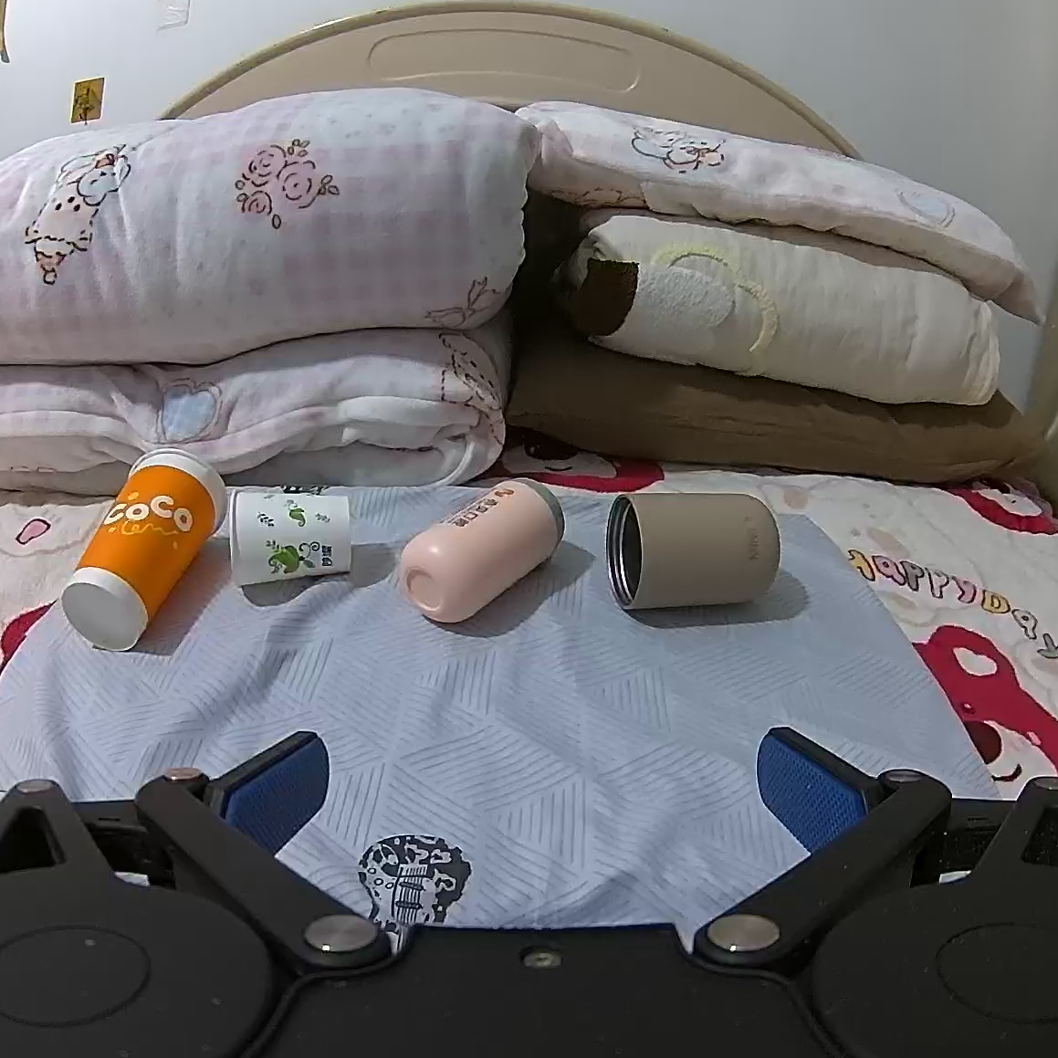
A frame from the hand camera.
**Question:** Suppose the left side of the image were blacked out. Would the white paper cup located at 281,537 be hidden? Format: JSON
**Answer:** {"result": "yes"}

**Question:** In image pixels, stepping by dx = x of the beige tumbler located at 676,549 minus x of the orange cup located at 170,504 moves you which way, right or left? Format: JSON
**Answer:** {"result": "right"}

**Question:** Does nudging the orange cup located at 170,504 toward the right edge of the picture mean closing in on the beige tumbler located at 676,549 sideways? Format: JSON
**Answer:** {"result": "yes"}

